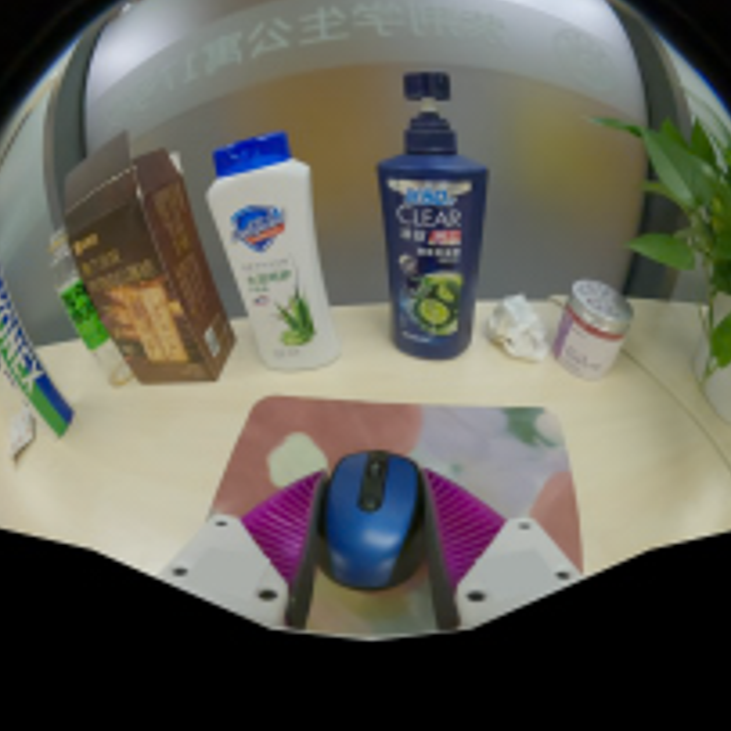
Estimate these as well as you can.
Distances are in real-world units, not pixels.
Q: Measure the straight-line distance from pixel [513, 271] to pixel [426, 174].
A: 308 millimetres
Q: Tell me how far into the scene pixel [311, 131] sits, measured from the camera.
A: 299 millimetres
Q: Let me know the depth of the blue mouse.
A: 119 millimetres
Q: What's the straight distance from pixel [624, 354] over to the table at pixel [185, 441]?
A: 451 millimetres
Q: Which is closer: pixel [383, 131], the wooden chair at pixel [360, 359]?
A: No wooden chair in view, so I can't say.
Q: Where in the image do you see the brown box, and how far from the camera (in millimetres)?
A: [149, 264], 197 millimetres
